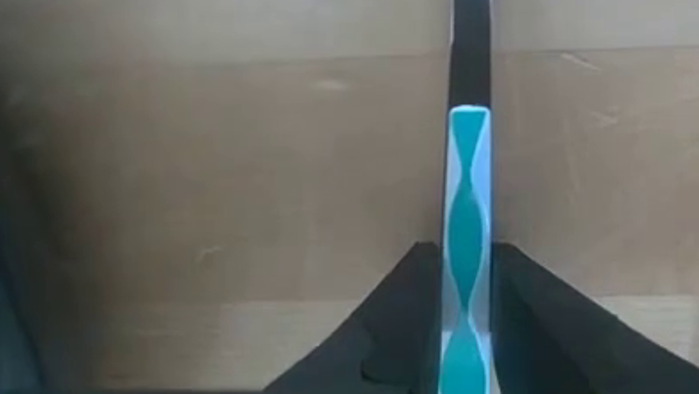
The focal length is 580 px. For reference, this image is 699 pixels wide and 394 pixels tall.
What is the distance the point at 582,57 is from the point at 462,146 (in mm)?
25

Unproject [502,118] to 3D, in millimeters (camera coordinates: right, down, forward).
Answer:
(26, -13, 95)

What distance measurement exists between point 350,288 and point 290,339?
0.017 metres

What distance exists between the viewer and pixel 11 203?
0.109 metres

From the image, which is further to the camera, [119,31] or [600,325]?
[119,31]

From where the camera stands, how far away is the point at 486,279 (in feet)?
0.320

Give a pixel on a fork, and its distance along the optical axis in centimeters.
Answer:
(467, 187), 9.5 centimeters

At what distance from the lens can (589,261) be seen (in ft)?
0.332

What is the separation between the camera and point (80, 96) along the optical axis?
10.8cm

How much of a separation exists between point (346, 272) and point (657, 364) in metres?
0.062

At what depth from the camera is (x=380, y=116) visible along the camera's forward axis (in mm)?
99

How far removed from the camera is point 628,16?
0.086m

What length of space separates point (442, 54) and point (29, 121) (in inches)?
2.98

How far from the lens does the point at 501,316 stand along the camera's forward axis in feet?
0.300

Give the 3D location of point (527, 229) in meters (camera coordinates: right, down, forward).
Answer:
(0.032, 0.006, 0.101)

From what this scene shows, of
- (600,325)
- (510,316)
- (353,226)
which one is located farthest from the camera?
(353,226)

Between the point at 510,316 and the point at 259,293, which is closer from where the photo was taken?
the point at 510,316

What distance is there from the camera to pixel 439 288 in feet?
0.265
